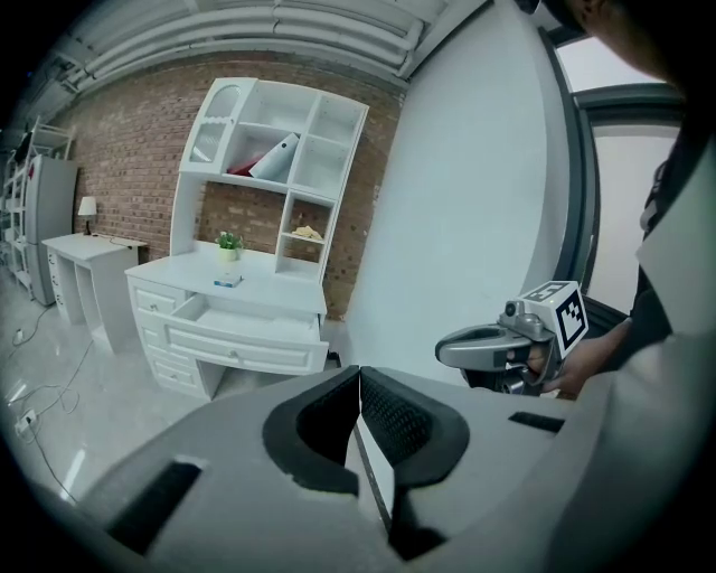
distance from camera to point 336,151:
90.1 cm
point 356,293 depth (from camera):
135.8 cm
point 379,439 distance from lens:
7.6 cm
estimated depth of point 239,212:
103.0 cm
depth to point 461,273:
47.5 cm
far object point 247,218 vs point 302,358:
Point 247,218
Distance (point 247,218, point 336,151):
76.8 cm
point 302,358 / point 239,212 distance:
113.6 cm
